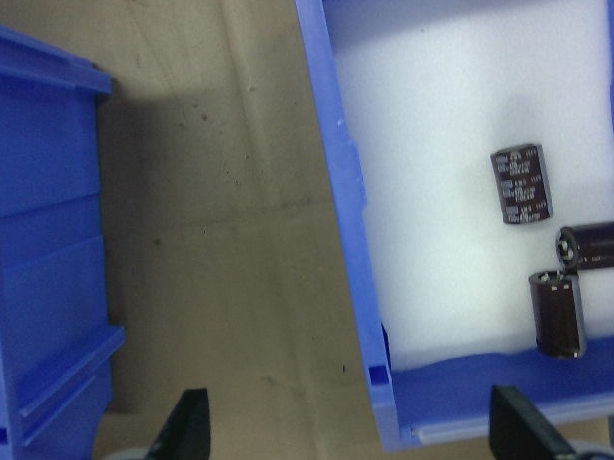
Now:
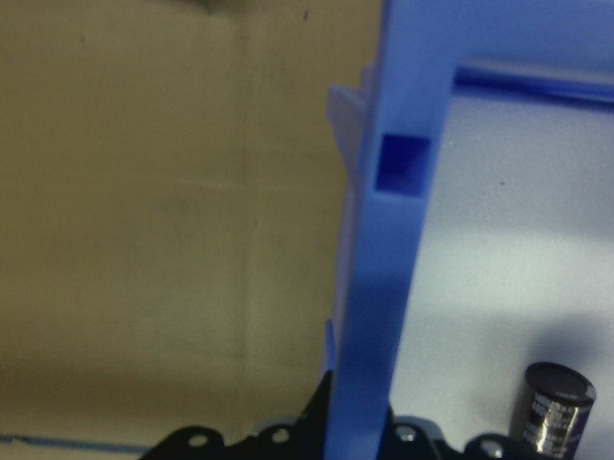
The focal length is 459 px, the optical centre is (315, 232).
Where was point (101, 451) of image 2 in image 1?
out of view
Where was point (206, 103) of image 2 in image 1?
[281, 451]
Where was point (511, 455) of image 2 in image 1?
on the gripper
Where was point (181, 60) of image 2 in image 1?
[256, 426]
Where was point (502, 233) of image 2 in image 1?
out of view
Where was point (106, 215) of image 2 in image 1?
out of view
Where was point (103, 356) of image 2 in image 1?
out of view
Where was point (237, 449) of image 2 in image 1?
on the gripper
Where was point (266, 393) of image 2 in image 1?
out of view
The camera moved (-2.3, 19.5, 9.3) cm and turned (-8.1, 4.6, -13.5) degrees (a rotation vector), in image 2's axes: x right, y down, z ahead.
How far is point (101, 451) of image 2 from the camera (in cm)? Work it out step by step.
In image 1: out of view, so can't triangulate
Depth by eye ≈ 39.4 cm
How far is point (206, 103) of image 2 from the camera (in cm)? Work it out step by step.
In image 1: (281, 451)
Lens distortion: small
With the camera's turn undone = (281, 451) rotated by (8.1, -4.6, 13.5) degrees = (206, 361)
Disparity in y = 361 - 103 = 258 px
Pixels from centre = 361 - 232 = 129 px
Depth = (focal length * move down - pixels from centre * move ahead) / disparity = (459 * 19.5 - 129 * 9.3) / 258 = (8950.5 - 1199.7) / 258 = 7750.8 / 258 = 30.0 cm
